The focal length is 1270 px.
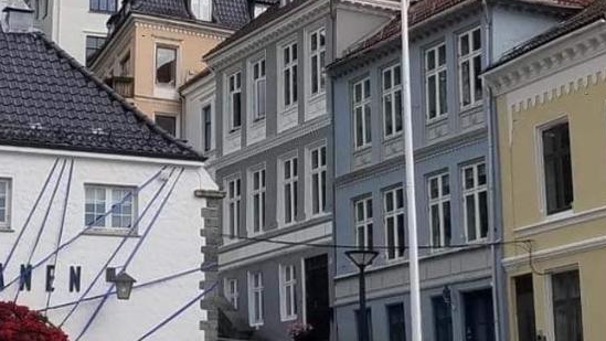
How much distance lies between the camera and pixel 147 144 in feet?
83.4

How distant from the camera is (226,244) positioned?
4117 centimetres

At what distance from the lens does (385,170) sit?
33686mm

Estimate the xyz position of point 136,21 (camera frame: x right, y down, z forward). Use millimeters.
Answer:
(-6478, -5784, 49400)

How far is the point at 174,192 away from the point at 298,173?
13.0 m

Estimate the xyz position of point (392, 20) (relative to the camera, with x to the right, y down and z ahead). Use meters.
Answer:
(2.49, -4.19, 35.79)

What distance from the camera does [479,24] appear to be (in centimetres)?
3099

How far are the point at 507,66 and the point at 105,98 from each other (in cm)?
941

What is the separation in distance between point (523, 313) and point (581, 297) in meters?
2.12

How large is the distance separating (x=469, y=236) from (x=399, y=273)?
278 cm

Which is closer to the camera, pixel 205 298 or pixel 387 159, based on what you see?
pixel 205 298

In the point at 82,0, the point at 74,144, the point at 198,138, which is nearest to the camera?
the point at 74,144

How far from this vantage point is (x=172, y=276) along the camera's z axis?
24590mm

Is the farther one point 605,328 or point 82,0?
point 82,0

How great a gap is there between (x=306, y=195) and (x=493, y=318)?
352 inches

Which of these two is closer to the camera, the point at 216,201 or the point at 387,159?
the point at 216,201

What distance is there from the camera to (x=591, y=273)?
88.7ft

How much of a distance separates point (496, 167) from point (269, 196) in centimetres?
1088

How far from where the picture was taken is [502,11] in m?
30.6

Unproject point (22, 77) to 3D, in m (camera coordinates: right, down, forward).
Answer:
(-5.77, -1.91, 26.08)

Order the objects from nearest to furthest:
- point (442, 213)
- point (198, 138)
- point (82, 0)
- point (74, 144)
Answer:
point (74, 144), point (442, 213), point (198, 138), point (82, 0)

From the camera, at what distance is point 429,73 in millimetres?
32885

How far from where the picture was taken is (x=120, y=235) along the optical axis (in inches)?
959
